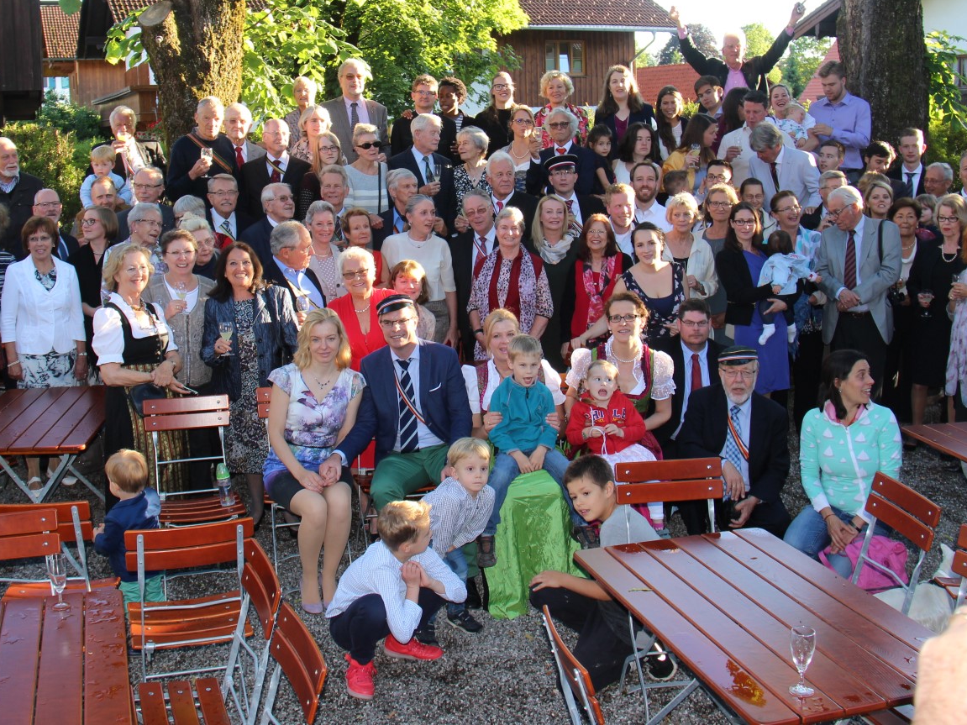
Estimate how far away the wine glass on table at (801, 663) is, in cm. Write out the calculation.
Edges: (803, 625), (801, 697)
Actual size ≈ 23.0 cm
Apparent size = sqrt((803 - 801)^2 + (697 - 625)^2) = 72 px
Focal length ≈ 1000 px
Depth = focal length * actual size / apparent size = 1000 * 23.0 / 72 = 319.4 cm
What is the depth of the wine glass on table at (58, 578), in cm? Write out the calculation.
Edges: (54, 553), (62, 610)
Actual size ≈ 23.4 cm
Apparent size = sqrt((62 - 54)^2 + (610 - 553)^2) = 58 px
Depth = focal length * actual size / apparent size = 1000 * 23.4 / 58 = 403.4 cm
